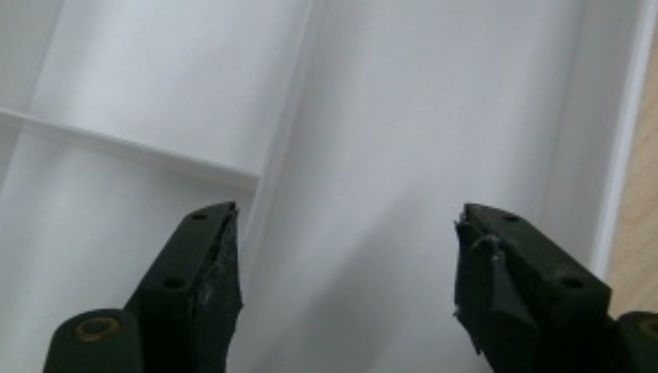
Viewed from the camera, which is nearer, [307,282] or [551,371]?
[551,371]

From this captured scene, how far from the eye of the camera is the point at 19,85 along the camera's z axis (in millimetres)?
138

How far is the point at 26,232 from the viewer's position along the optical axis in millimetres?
137

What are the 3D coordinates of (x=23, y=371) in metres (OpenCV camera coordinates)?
(-0.085, 0.051, 0.131)

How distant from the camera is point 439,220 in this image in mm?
142

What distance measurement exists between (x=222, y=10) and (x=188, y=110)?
0.106ft

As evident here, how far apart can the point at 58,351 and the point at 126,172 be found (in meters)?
0.09

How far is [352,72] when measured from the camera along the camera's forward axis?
14.8 cm

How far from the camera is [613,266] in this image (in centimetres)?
14.1

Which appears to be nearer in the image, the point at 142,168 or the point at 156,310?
the point at 156,310

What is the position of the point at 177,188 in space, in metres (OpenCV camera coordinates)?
(-0.044, 0.001, 0.141)

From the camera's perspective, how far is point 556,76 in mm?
150

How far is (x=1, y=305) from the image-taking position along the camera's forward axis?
0.437 ft

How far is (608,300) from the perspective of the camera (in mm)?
71

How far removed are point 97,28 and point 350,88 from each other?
0.08 metres

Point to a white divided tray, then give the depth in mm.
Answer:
(419, 81), 148 mm

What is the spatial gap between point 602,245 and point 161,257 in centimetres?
9.6

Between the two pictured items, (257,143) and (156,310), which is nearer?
(156,310)
